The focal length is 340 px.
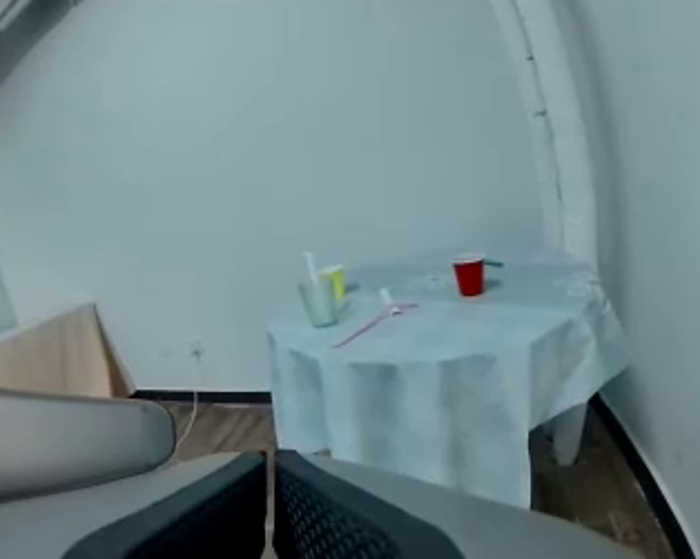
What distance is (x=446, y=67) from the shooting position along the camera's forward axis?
1194 millimetres

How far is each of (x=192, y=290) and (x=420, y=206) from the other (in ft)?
3.814

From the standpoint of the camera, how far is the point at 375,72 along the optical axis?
1.231 metres

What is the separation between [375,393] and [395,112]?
1111 mm

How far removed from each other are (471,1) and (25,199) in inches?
110.25

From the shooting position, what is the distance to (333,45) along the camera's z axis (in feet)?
4.004

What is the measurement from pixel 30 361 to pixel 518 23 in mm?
2535

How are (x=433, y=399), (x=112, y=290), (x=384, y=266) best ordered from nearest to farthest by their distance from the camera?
(x=433, y=399) → (x=384, y=266) → (x=112, y=290)

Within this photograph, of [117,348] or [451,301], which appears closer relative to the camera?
[451,301]

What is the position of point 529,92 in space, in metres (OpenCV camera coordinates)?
(0.529, -0.522, 0.879)

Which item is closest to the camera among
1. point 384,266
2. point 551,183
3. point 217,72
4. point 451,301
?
point 451,301

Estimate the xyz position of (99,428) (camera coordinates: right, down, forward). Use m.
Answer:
(-0.068, 0.043, 0.072)

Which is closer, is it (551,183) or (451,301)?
(451,301)

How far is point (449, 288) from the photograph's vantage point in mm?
789

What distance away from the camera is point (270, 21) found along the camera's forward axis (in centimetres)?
122.0

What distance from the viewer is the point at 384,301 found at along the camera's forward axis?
79.5 centimetres

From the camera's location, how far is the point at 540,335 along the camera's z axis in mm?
496

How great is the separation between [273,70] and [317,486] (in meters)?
1.552

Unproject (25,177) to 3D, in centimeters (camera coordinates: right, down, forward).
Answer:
(-215.5, -74.0, 157.6)

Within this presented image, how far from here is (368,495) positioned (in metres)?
0.078

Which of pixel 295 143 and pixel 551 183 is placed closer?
pixel 551 183

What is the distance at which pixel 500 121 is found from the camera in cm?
121.9

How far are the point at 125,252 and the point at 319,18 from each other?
1.534 m
